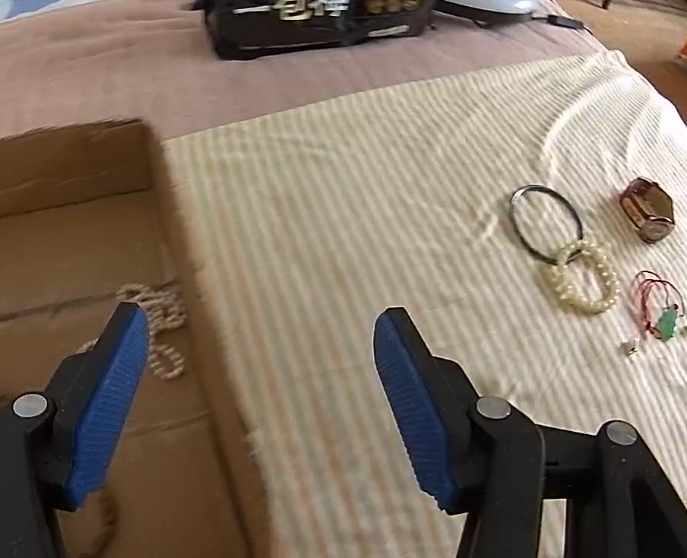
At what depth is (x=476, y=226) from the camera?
32.2 cm

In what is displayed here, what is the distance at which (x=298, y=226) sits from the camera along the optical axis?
0.299m

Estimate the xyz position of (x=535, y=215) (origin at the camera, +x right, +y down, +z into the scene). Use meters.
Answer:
(0.148, -0.042, 0.337)

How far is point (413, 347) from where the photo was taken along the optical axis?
0.333 ft

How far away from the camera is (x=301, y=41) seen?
1.303 ft

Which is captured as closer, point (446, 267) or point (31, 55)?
point (446, 267)

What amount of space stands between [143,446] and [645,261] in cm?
38.6

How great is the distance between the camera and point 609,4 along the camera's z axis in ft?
4.850

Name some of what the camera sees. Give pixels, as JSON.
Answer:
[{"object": "white pearl string", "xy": [161, 324]}, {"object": "cream bead bracelet", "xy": [583, 278]}, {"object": "black bangle", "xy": [546, 214]}, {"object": "green pendant", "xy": [659, 305]}]

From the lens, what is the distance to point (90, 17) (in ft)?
1.292

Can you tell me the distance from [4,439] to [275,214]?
0.828 ft

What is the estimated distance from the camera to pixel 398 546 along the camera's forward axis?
21.2cm

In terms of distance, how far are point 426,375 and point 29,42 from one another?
1.651 ft

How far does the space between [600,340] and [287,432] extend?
0.710 ft

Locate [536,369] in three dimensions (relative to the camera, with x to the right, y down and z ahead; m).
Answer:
(0.122, 0.059, 0.274)

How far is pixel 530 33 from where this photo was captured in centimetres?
51.3

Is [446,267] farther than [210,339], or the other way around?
[446,267]

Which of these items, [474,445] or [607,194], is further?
[607,194]
